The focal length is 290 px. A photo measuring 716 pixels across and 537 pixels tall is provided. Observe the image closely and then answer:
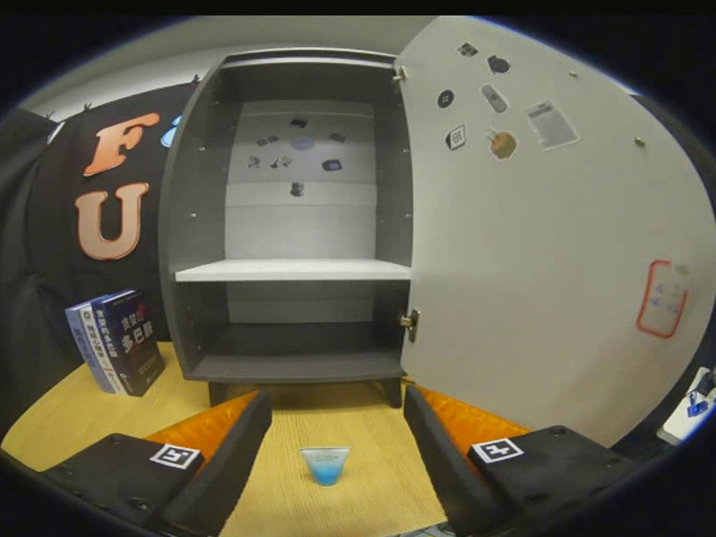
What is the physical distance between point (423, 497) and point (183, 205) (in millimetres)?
589

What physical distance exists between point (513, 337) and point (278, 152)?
683 mm

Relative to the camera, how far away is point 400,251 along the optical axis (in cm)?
56.6

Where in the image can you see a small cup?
(325, 465)

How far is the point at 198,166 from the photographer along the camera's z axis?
0.430 m

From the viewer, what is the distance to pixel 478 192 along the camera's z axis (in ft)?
0.952

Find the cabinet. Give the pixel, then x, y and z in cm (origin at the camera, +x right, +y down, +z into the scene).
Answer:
(294, 224), at (-15.3, -12.5, 68.3)

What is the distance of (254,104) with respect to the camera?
2.064ft

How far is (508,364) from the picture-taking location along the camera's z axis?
0.244m

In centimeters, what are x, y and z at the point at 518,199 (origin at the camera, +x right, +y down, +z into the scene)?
(14.9, -7.6, 23.1)

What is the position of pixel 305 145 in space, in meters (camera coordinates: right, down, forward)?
(-0.127, -0.368, 0.674)

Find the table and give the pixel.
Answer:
(65, 413)

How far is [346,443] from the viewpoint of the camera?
348 millimetres

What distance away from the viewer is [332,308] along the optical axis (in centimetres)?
76.0

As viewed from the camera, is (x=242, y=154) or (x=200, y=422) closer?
(x=200, y=422)

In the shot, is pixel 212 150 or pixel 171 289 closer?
pixel 171 289

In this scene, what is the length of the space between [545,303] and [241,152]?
72.6 centimetres

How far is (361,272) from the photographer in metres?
0.453

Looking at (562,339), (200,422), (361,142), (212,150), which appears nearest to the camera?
(200,422)

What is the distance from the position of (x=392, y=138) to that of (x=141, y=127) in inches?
32.38
